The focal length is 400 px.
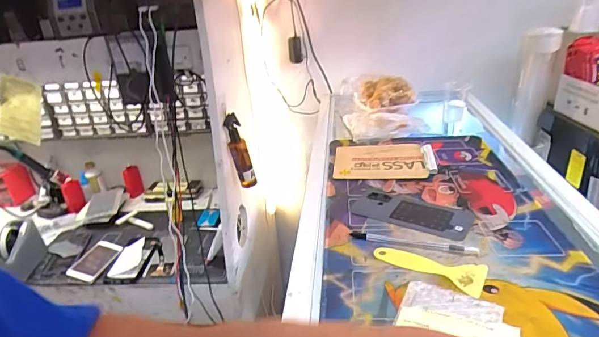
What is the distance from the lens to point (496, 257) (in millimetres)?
475

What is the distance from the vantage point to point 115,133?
44.03 inches

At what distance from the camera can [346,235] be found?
53.8cm

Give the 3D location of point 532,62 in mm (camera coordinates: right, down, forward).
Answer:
(547, -249, 947)

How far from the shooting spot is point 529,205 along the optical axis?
1.832 feet

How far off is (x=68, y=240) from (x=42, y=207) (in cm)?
22.6

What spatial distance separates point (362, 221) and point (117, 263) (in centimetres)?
70.3

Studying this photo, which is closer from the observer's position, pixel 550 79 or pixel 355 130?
pixel 355 130

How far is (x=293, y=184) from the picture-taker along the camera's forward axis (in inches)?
52.68

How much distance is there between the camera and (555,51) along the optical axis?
88.1cm

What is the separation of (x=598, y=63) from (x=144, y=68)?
3.077ft

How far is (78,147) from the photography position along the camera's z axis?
1.297m

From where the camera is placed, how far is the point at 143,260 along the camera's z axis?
38.67 inches

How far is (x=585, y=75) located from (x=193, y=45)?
2.714ft

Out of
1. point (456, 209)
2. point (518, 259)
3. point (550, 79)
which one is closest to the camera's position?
point (518, 259)

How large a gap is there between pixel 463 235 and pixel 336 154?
330 millimetres

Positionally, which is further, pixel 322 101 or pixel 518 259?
pixel 322 101

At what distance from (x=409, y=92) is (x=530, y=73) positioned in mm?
306

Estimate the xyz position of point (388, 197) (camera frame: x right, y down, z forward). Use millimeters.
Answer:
(136, 45, 621)

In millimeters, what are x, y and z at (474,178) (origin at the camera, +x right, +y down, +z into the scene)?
(282, 16, 650)

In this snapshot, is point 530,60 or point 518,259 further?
point 530,60

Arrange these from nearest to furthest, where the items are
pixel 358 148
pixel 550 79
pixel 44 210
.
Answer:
pixel 358 148
pixel 550 79
pixel 44 210

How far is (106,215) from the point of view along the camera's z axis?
3.718 ft
